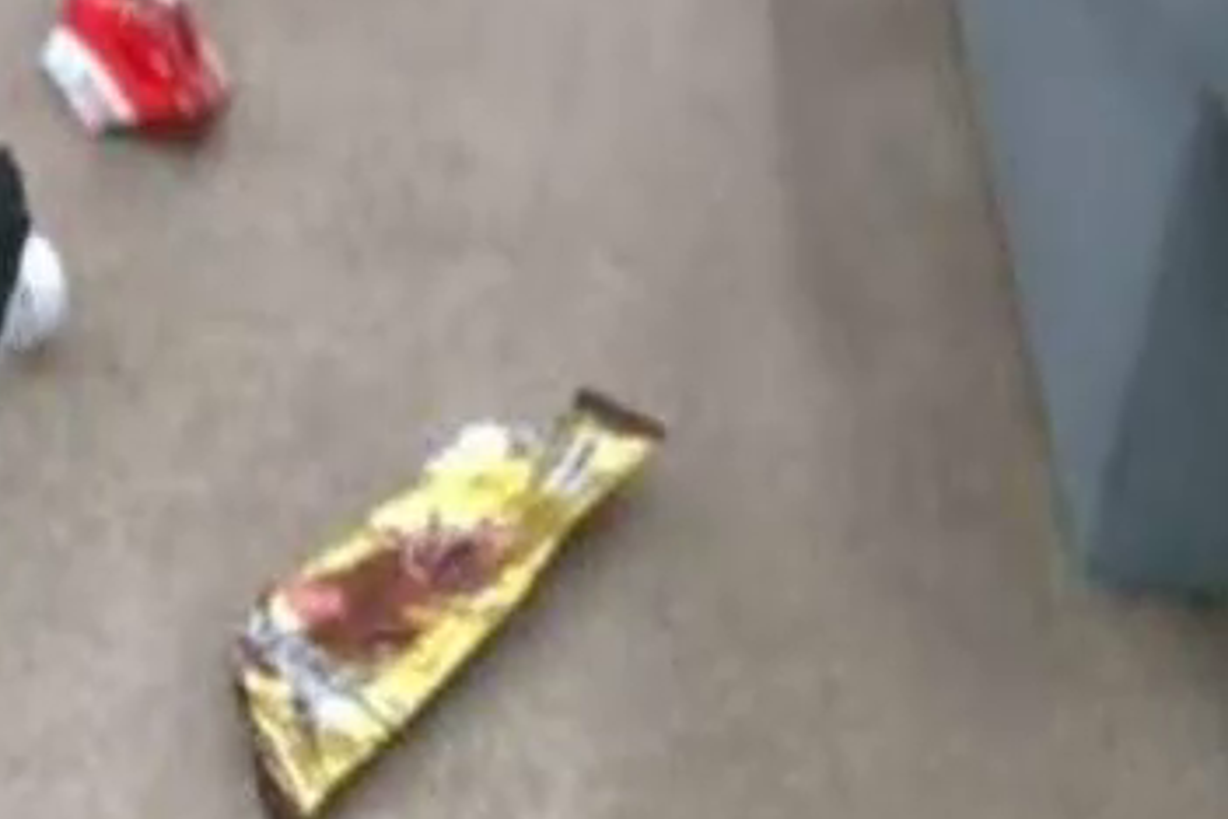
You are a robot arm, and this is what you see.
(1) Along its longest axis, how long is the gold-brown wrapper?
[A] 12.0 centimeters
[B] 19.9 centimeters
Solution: B
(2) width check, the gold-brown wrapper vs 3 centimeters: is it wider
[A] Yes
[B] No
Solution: A
